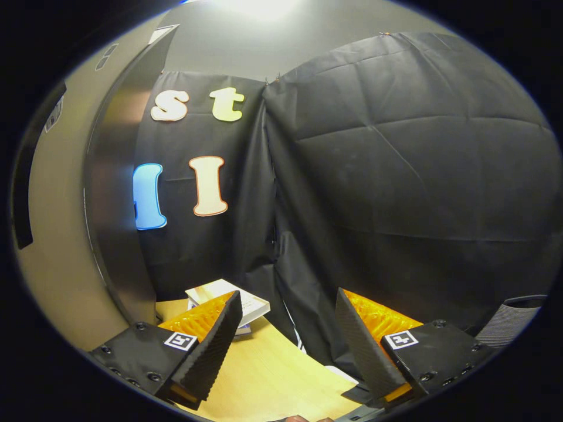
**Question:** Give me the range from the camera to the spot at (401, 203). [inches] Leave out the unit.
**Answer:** 17.5

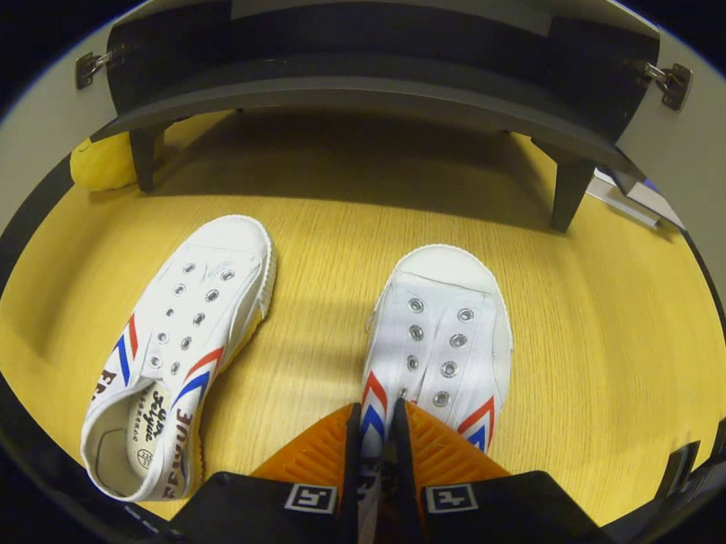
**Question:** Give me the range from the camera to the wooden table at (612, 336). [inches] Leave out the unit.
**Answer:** 6.9

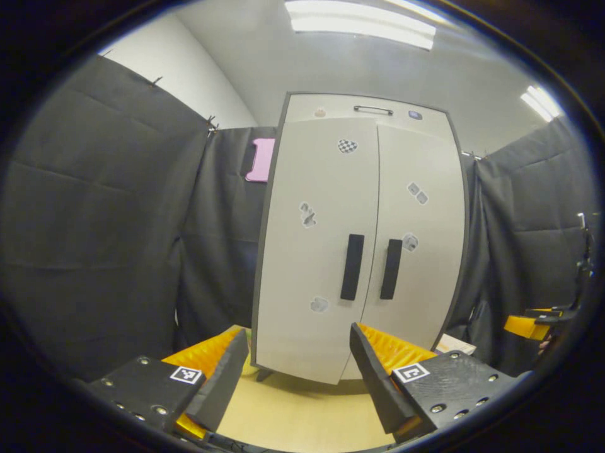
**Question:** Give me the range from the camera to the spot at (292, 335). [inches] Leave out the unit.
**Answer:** 16.7

